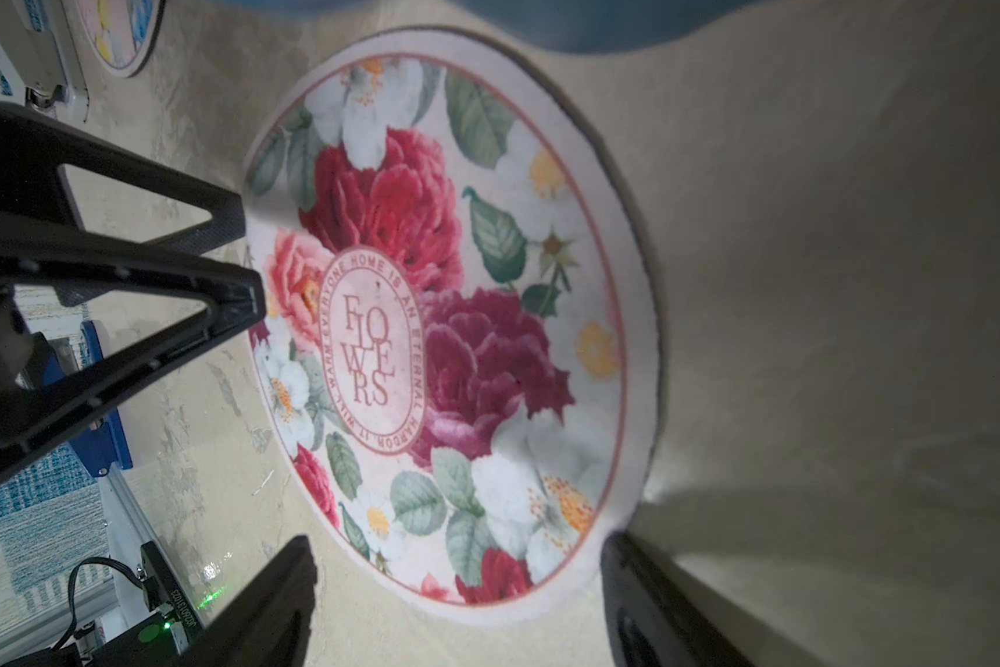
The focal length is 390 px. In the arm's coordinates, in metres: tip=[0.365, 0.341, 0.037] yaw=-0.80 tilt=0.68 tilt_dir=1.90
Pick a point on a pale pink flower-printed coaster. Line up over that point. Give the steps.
Pale pink flower-printed coaster: at (456, 341)
Going straight down, the gripper lands at: (514, 510)
Error right in the picture ≈ -0.020 m
Error up in the picture ≈ 0.045 m
Picture right, in the arm's axes = (cos(yaw), sin(yaw)) = (cos(-0.80), sin(-0.80)) = (0.697, -0.717)
Picture up, in the arm's axes = (-sin(yaw), cos(yaw)) = (0.717, 0.697)
Move = error right × picture right + error up × picture up = -0.020 × (0.697, -0.717) + 0.045 × (0.717, 0.697) = (0.018, 0.046) m
Goal = tip + move = (0.365, 0.341) + (0.018, 0.046) = (0.383, 0.387) m
Length of the move = √(0.018² + 0.046²) = 0.049 m
Already lined up (within 0.02 m)? 0.049 ≥ 0.02, so no
